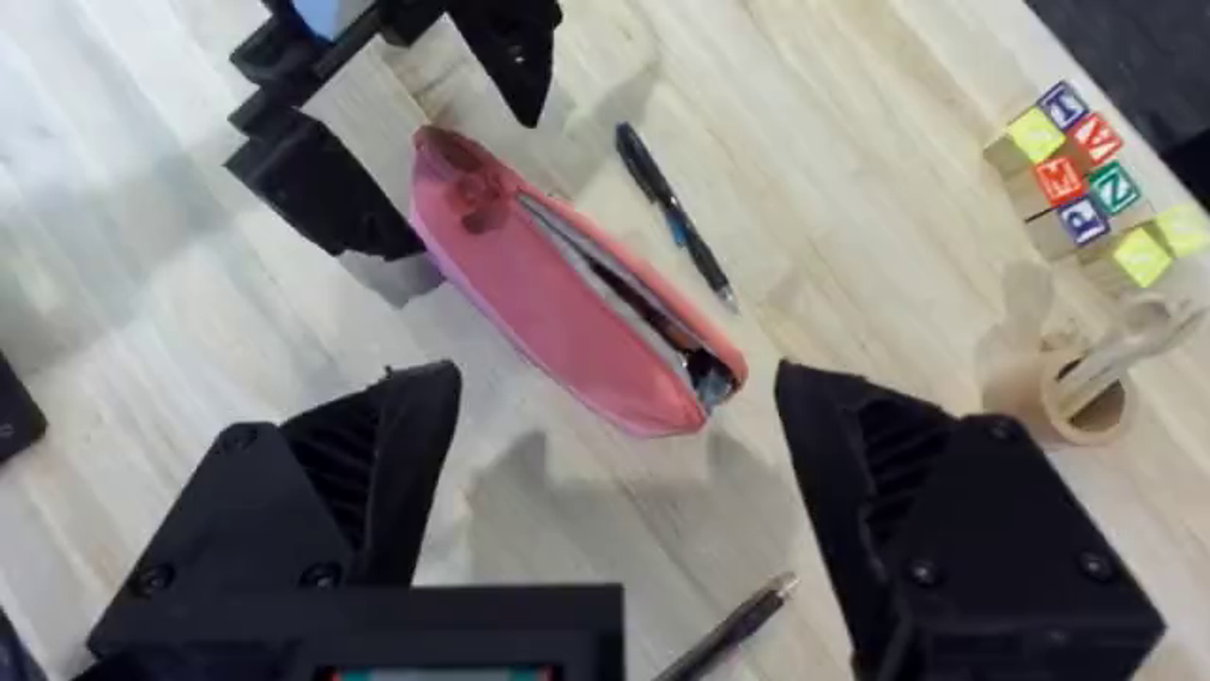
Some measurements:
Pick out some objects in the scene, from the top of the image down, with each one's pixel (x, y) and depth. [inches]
- wooden alphabet block: [1065, 108], 18.3 in
- wooden alphabet block: [1029, 140], 18.0 in
- wooden alphabet block: [1099, 142], 18.2 in
- black pen: [632, 150], 18.0 in
- wooden alphabet block: [1055, 182], 17.9 in
- wooden alphabet block: [1116, 192], 18.0 in
- wooden alphabet block: [1057, 233], 18.0 in
- wooden alphabet block: [1133, 261], 17.7 in
- pink pencil case: [596, 316], 14.6 in
- wooden cup: [1027, 390], 16.3 in
- black pen: [755, 611], 16.3 in

